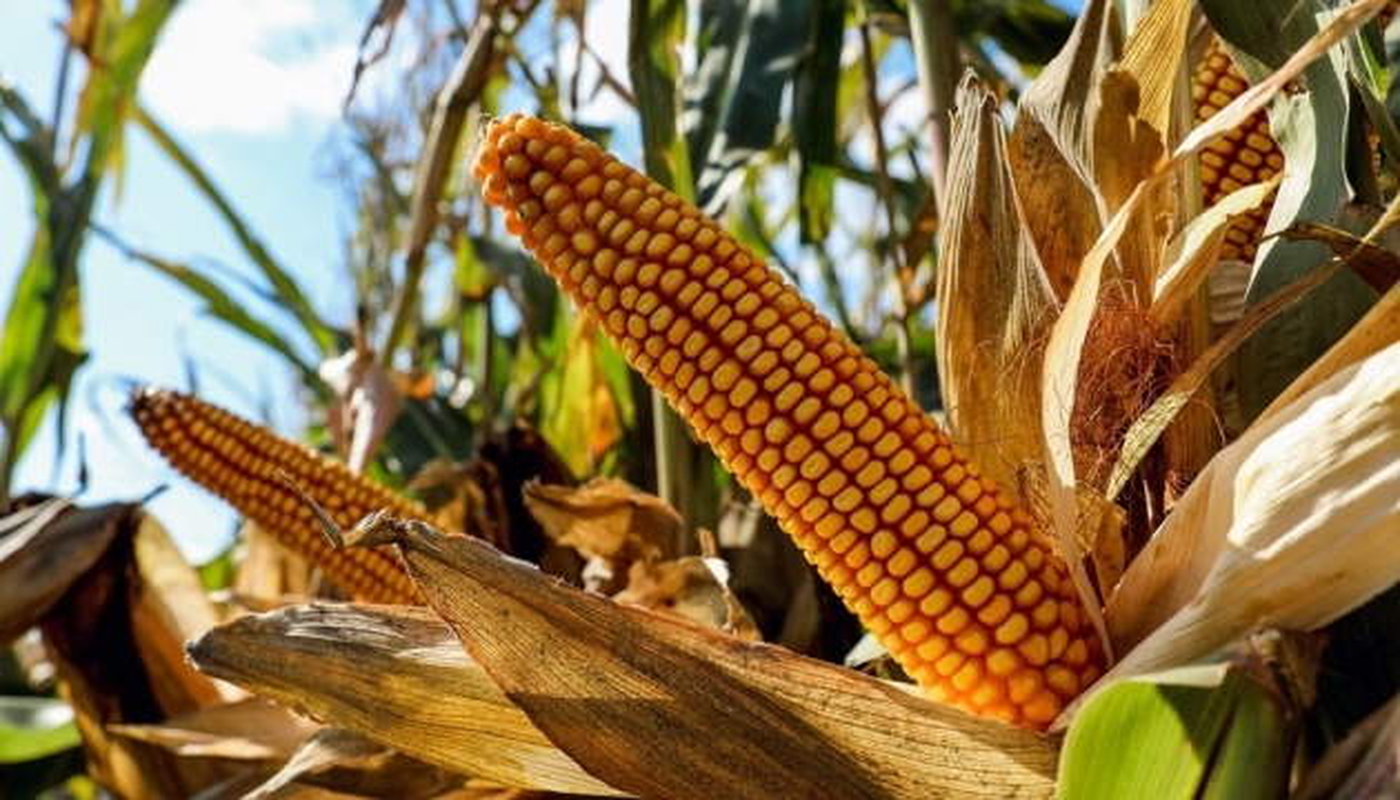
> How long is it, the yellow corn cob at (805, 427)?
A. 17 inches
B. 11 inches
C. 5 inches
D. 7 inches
D
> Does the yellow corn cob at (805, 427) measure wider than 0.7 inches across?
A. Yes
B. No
A
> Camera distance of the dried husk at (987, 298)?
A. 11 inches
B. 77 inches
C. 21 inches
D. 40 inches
C
